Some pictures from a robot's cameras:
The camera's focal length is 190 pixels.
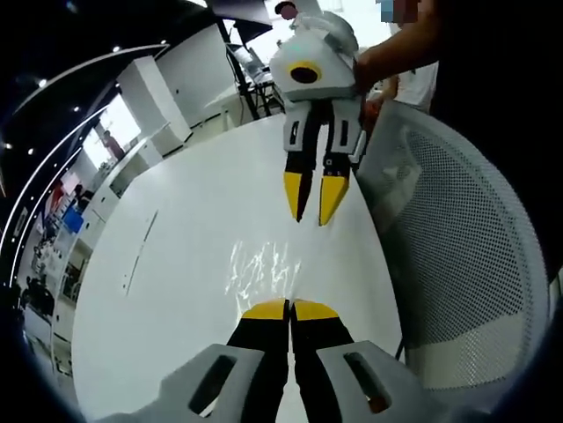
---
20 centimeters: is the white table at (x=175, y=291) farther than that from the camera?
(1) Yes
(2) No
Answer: 1
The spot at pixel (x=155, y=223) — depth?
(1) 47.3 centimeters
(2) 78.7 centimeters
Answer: 1
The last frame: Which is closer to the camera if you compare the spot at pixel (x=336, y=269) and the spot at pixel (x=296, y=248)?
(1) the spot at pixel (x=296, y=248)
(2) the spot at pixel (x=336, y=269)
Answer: 2
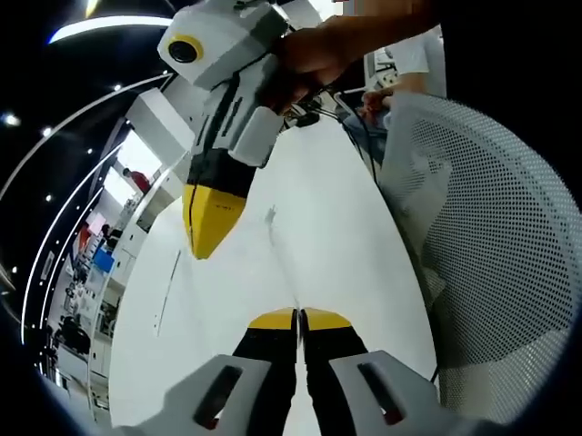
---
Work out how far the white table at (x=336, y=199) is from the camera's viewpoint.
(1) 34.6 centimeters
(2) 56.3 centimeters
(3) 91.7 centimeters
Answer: 1
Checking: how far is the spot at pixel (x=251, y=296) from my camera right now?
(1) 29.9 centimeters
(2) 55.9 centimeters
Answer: 1
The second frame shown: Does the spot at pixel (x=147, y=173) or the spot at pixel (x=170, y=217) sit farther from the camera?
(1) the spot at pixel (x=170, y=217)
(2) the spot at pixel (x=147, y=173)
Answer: 2
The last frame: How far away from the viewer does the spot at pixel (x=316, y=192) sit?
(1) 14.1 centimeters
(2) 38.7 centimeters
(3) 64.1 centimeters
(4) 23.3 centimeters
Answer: 2
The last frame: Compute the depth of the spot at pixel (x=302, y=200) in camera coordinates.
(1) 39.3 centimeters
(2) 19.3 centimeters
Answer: 1
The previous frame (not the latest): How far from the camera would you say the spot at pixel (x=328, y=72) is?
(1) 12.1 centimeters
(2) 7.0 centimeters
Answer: 1
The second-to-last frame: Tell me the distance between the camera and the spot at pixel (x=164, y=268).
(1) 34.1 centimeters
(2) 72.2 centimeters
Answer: 1
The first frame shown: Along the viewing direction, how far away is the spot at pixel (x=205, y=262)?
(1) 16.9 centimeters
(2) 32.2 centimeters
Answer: 2
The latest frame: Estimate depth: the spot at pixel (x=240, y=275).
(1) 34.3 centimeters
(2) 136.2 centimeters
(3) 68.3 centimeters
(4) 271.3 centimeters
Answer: 1
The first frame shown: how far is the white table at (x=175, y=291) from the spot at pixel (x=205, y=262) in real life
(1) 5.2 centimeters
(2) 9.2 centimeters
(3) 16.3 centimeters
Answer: 2
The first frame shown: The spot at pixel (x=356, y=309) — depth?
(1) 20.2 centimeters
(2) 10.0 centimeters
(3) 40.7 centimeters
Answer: 1
